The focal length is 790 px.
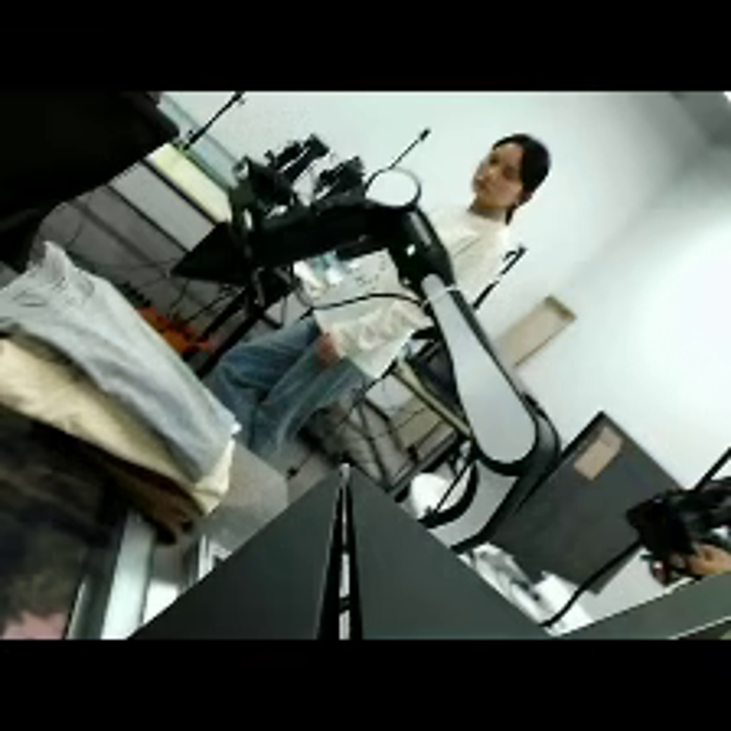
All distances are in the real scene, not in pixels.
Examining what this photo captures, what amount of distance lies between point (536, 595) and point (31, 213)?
153.5 centimetres

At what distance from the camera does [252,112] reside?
4621 millimetres

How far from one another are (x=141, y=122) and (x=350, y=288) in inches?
34.31

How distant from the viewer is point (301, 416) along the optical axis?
8.284 feet

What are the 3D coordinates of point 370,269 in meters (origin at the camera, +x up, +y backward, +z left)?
(0.336, -2.421, -0.091)

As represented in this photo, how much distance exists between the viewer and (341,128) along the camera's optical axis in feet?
15.577

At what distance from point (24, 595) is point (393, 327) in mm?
1692

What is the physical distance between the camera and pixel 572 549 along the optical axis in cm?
175.7

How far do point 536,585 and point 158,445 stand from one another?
1468mm

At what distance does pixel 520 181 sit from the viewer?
2.258m

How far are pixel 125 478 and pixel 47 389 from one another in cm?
14.0

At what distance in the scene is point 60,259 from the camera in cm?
92.0

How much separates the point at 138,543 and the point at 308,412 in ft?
5.431

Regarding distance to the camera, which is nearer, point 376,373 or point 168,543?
point 168,543

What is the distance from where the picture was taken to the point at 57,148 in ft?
5.475

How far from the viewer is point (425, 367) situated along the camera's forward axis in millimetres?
3478

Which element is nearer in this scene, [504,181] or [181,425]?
[181,425]

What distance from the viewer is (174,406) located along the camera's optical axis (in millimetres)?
964

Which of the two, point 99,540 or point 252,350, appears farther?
point 252,350

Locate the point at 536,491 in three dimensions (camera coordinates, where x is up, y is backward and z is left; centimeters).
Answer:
(-23.2, -160.3, -40.1)

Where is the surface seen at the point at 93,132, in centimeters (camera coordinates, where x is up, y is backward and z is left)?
(53.1, -169.1, 53.5)

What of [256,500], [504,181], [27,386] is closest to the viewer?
[27,386]

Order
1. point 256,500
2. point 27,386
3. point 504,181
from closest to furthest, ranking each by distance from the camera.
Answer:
point 27,386 → point 256,500 → point 504,181
